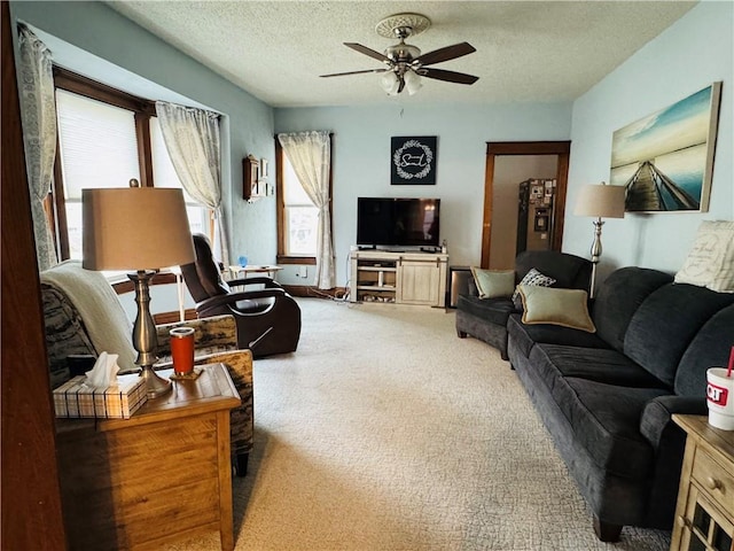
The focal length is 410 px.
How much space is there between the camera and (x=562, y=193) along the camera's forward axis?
5.27 m

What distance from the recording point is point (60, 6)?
8.22 ft

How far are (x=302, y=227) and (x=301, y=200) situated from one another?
392 millimetres

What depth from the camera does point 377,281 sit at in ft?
18.2

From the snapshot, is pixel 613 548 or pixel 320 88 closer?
pixel 613 548

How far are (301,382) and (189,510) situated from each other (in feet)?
5.12

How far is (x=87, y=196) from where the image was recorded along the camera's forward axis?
4.31 ft

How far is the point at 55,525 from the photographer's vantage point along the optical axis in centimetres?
108

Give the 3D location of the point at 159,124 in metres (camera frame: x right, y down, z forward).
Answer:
(-2.03, -1.48, 4.06)

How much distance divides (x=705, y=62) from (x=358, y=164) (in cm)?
384

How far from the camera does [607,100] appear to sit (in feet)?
13.4

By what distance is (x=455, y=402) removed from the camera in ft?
9.09

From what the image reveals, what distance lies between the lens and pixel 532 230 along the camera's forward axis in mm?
6383

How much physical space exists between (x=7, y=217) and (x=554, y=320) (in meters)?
3.06

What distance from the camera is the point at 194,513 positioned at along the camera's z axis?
4.93 ft

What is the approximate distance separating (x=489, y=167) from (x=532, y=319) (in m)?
2.95

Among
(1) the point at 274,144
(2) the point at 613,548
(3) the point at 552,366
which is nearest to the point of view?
(2) the point at 613,548

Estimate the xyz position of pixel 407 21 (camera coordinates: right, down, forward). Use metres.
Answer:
(0.29, -1.81, 2.94)

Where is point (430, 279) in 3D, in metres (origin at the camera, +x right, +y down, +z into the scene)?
(0.81, 0.05, 5.25)

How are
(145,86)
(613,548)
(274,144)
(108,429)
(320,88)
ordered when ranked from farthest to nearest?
(274,144) → (320,88) → (145,86) → (613,548) → (108,429)

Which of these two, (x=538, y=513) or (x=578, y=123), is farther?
(x=578, y=123)

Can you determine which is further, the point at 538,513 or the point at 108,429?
the point at 538,513

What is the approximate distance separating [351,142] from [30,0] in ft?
12.3
